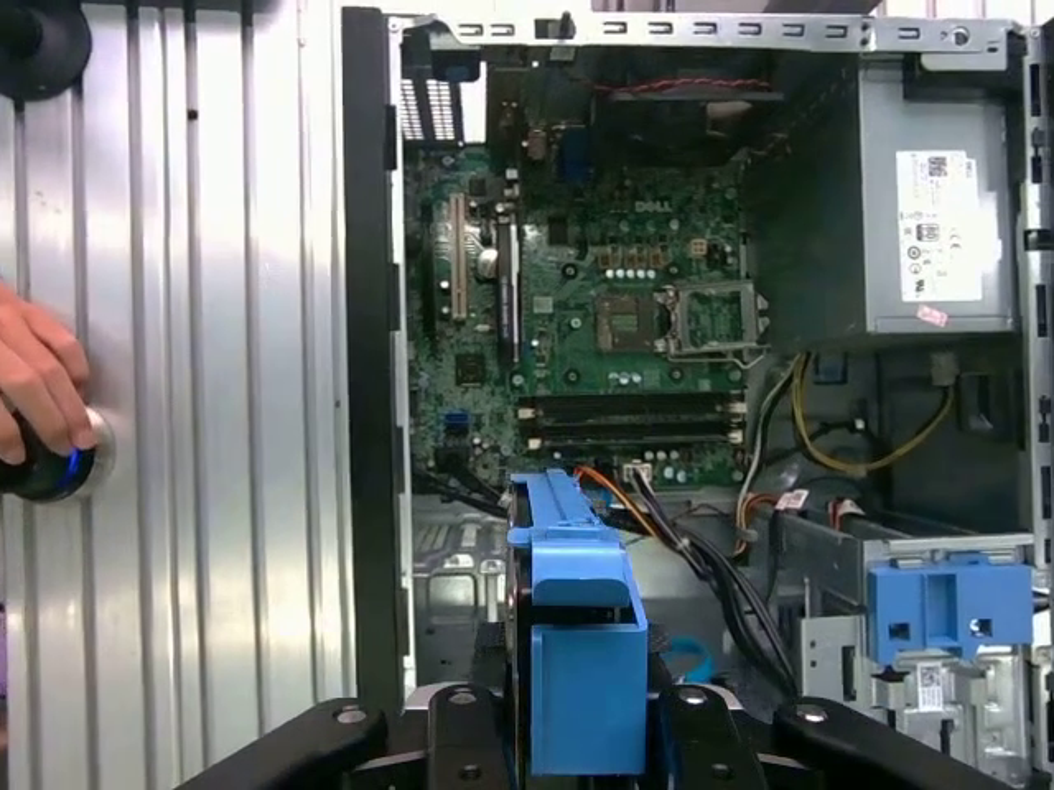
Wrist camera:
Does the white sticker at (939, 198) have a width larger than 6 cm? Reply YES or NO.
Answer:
NO.
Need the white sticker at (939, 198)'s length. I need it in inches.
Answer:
Best guess, 3.0 in.
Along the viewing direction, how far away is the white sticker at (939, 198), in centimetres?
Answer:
The white sticker at (939, 198) sits about 33.3 cm away.
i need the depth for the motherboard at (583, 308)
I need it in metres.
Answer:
0.465 m, roughly.
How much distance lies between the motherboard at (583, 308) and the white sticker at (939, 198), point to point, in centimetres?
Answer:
roughly 22.0 cm
